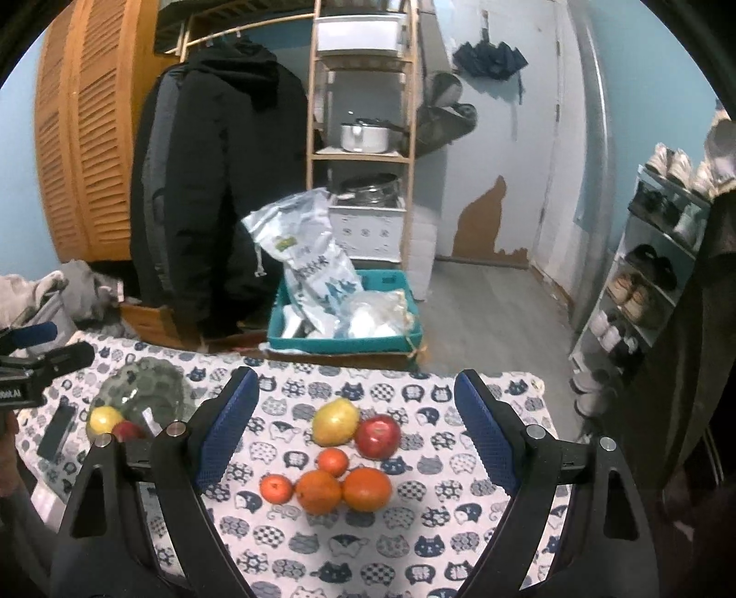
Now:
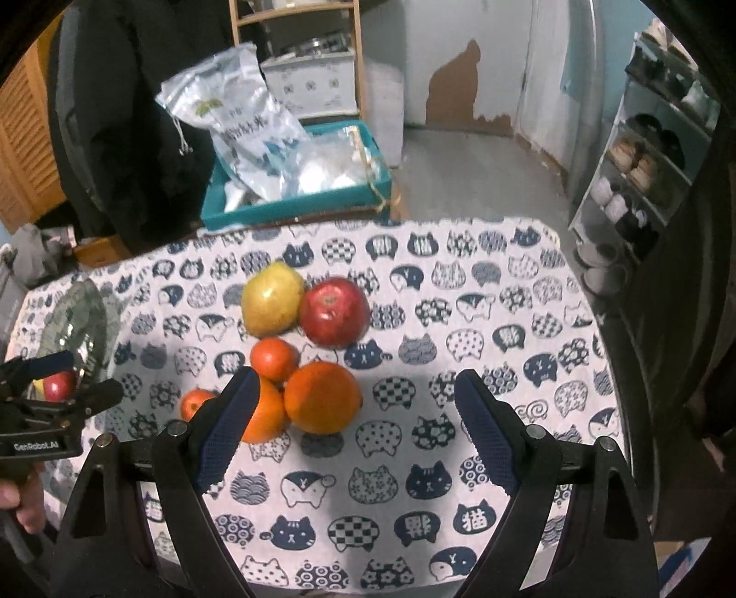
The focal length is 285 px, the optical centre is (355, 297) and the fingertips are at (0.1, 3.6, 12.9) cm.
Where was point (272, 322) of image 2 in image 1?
[337, 438]
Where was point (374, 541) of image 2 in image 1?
[391, 580]
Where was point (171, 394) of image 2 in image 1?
[245, 473]
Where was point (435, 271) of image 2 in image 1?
[448, 413]
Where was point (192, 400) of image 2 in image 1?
[271, 482]
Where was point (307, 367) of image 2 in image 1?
[355, 469]
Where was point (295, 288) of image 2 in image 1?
[354, 418]
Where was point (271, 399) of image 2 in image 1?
[330, 487]
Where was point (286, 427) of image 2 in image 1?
[337, 506]
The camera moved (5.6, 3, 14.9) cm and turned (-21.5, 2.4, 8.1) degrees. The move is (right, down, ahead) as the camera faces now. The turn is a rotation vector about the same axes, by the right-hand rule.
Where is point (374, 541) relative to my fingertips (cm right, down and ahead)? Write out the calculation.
In image 1: (391, 580)
Lens distortion: too large to triangulate
Depth: about 16.7 cm
Right of the camera: about 1.5 cm
Down from the camera: about 19.8 cm
From the fingertips = (right, down, depth) - fingertips = (1.5, 19.8, 16.7) - (0.1, 3.6, 12.9) = (1.4, 16.2, 3.8) cm
Between the fingers? no
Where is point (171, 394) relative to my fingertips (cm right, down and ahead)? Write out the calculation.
In image 1: (245, 473)
Lens distortion: too large to triangulate
Depth: about 25.3 cm
Right of the camera: about -20.3 cm
Down from the camera: about 10.8 cm
From the fingertips = (right, down, depth) - fingertips = (-20.3, 10.8, 25.3) - (0.1, 3.6, 12.9) = (-20.4, 7.2, 12.4) cm
Between the fingers? no
